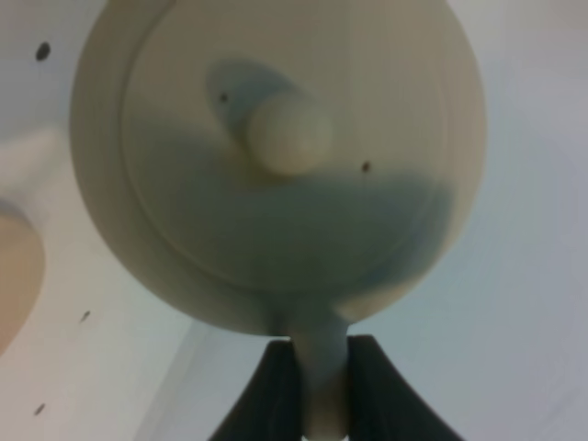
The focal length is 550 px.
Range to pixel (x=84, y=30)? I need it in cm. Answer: 19.8 centimetres.
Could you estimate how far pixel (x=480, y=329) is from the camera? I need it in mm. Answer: 497 millimetres.
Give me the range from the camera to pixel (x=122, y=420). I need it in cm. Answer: 53.6 centimetres.
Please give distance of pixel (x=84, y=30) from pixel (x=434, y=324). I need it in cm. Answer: 40.6 centimetres.
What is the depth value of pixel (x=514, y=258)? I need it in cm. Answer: 46.1 centimetres.
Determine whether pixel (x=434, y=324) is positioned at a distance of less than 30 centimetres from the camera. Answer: No.
